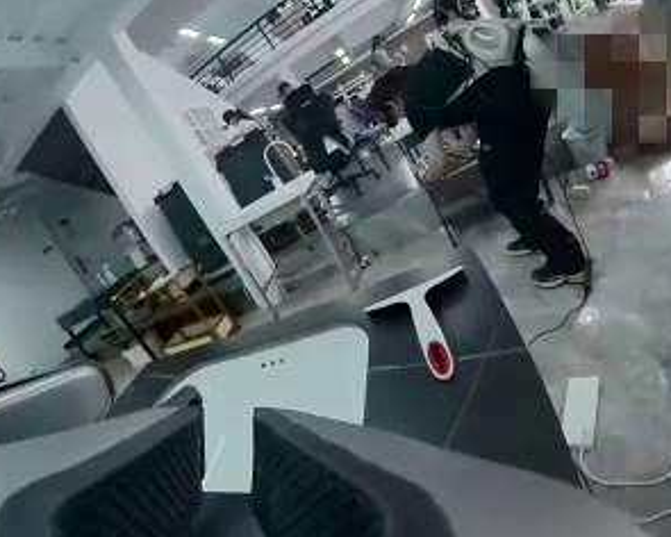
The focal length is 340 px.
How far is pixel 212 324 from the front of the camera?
2.48m

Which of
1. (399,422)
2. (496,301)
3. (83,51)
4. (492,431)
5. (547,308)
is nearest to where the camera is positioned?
(492,431)

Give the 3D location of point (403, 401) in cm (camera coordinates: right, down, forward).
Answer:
(7.7, 14.2, 37.5)

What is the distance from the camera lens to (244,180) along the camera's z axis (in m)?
2.70

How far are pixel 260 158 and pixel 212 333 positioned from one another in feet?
4.66

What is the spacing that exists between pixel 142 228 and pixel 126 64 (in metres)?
1.48

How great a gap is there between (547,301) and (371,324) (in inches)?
49.20

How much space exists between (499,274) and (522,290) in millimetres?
192

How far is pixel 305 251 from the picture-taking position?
107.73 inches

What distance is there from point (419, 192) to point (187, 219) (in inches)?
76.11

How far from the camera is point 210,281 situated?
2848 mm

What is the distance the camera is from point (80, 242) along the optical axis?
161.64 inches

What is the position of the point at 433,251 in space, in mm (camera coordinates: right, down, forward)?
(631, -105, 2291)

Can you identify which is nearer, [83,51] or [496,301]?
[496,301]

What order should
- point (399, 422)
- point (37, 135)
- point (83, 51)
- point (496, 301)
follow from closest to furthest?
1. point (399, 422)
2. point (496, 301)
3. point (83, 51)
4. point (37, 135)

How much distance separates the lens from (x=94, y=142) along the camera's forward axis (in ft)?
8.11

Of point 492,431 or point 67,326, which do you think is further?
point 67,326

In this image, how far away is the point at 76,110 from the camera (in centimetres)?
235.2

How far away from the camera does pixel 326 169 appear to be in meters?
3.11

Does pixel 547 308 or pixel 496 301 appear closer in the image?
pixel 496 301

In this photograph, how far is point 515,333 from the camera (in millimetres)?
376

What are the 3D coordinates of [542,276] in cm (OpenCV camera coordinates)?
(92.9, 4.4, 153.8)

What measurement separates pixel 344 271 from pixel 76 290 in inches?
163.69
